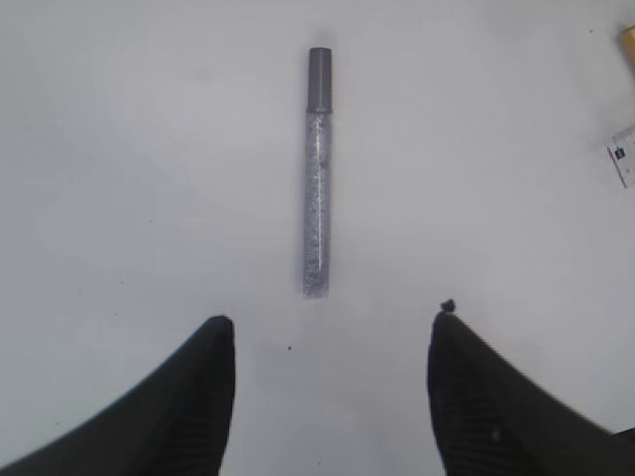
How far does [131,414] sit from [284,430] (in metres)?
0.222

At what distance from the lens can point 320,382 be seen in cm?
28.5

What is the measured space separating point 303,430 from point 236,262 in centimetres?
10.0

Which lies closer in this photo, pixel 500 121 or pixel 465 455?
pixel 465 455

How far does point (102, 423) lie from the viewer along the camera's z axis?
0.077m

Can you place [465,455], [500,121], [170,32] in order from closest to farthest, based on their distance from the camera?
[465,455] → [170,32] → [500,121]

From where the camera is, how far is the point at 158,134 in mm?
260

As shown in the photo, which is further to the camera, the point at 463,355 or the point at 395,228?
the point at 395,228

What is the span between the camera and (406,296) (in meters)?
0.284

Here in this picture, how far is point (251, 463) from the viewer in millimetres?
287

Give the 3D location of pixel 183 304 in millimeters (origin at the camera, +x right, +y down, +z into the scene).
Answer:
(-71, 35, 273)

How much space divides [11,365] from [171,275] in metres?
0.093

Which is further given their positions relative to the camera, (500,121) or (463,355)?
(500,121)

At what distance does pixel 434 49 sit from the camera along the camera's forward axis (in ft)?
0.876

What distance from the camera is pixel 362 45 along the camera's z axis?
0.865ft

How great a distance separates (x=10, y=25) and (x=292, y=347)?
0.706 ft

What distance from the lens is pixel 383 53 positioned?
0.869 feet

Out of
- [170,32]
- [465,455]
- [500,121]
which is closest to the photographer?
[465,455]

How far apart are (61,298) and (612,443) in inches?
10.28

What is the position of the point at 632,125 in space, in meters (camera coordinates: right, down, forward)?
(0.176, -0.063, 0.282)

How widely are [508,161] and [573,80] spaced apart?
2.22 inches

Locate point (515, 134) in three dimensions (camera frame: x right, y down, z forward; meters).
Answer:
(0.109, -0.057, 0.277)

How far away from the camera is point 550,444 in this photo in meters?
0.070
